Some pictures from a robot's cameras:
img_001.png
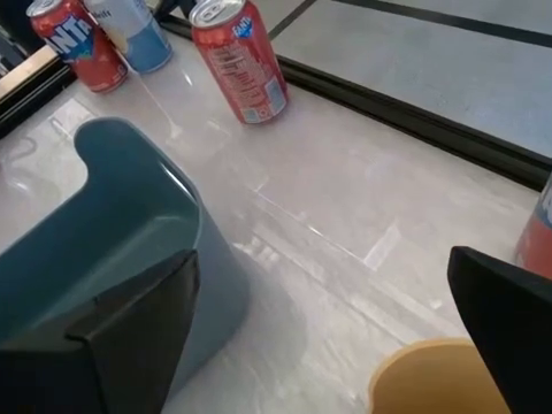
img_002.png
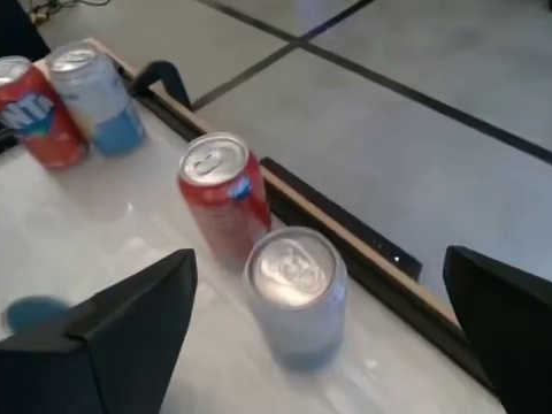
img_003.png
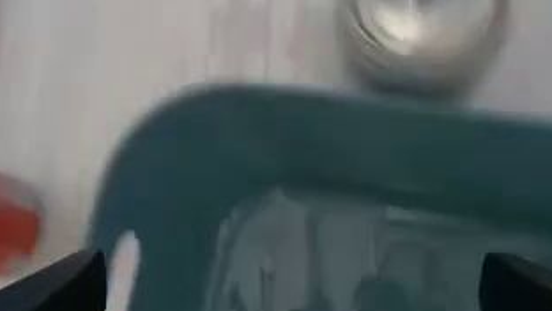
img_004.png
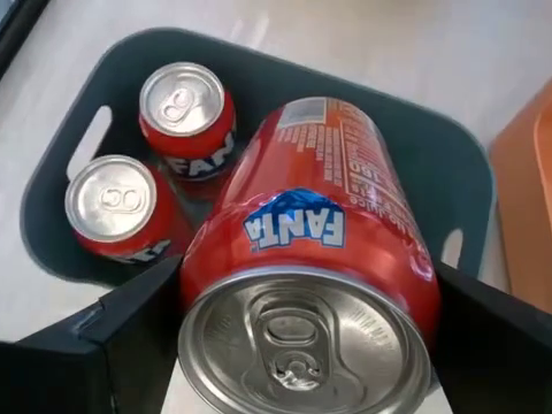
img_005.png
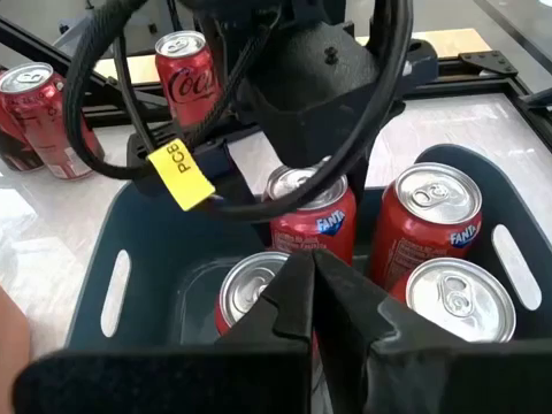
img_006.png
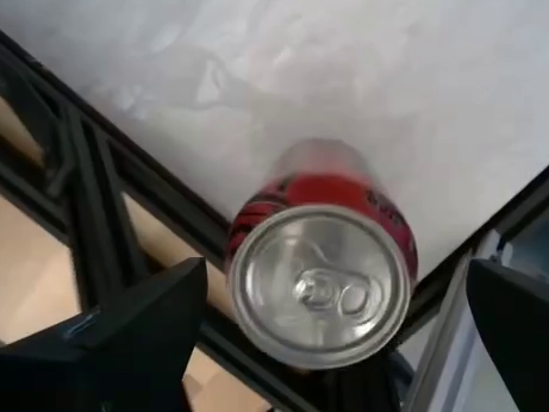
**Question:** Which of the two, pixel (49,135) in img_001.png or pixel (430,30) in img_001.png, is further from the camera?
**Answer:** Pixel (430,30) in img_001.png is the farther one.

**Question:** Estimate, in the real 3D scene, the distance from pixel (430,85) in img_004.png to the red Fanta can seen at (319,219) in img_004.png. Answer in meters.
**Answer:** About 0.392 m, straight-line.

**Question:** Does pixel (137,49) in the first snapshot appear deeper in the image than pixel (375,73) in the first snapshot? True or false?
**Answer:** false

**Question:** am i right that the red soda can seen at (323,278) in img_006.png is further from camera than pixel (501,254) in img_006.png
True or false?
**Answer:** false

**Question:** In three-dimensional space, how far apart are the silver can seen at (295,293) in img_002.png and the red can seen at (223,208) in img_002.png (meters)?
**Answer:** Straight line: 0.095 m.

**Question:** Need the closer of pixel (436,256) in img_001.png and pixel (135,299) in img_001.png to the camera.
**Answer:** pixel (135,299) in img_001.png

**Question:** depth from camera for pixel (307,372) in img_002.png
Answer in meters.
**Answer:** 0.307 m from the camera.

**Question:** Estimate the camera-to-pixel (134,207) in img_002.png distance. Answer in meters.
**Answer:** Looks like 0.434 m.

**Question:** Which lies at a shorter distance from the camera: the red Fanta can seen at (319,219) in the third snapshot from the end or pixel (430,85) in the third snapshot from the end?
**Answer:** The red Fanta can seen at (319,219) in the third snapshot from the end, by the look of it.

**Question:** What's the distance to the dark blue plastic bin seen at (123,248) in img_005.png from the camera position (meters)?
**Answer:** I'd estimate 0.258 m.

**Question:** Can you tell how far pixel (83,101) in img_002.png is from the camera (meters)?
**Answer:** It's roughly 0.415 m from the lens.

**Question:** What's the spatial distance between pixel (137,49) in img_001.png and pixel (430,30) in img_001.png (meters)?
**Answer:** The distance is about 1.649 m.

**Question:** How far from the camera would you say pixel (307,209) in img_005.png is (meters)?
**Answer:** I'd say 0.233 m.

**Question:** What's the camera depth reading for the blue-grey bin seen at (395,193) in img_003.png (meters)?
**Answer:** It's roughly 0.303 m from the lens.

